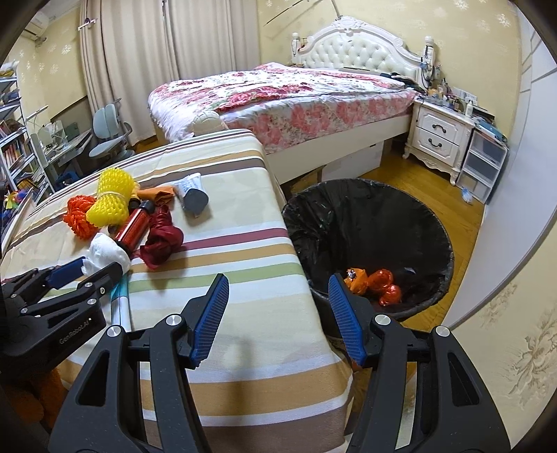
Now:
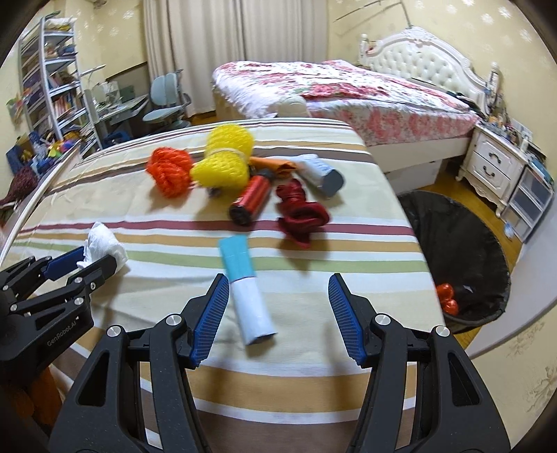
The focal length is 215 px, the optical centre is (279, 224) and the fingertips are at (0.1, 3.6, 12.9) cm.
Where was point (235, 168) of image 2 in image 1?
[112, 208]
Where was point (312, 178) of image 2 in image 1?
[181, 200]
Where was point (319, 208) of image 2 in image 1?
[164, 232]
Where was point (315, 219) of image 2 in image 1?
[161, 243]
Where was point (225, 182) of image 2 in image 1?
[108, 222]
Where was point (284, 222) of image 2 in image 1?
[144, 249]
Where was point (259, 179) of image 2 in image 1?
[137, 212]
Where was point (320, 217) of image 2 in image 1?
[165, 241]
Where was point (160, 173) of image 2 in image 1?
[73, 221]
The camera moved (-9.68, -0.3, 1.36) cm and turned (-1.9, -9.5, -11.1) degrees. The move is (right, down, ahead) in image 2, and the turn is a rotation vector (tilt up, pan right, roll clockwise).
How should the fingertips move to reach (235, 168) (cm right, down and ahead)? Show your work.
In image 1: (112, 208)
Lens distortion: too large to triangulate
Depth ~ 18.5 cm
Right of the camera ~ -3.9 cm
Down from the camera ~ -5.0 cm
Offset = (right, down, depth) - fingertips = (-3.9, -5.0, 18.5) - (0.1, 3.6, 12.9) = (-4.0, -8.6, 5.6) cm
Would closing now pinch that exact spot? no
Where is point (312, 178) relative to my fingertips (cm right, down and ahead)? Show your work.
In image 1: (181, 200)
Lens distortion: too large to triangulate
Depth ~ 21.7 cm
Right of the camera = (x - centre x) * depth / focal length = (312 - 279) * 21.7 / 215 = 3.3 cm
Down from the camera = (y - centre y) * depth / focal length = (178 - 224) * 21.7 / 215 = -4.6 cm
Offset = (right, down, depth) - fingertips = (3.3, -4.6, 21.7) - (0.1, 3.6, 12.9) = (3.2, -8.2, 8.8) cm
Would closing now pinch that exact spot? no
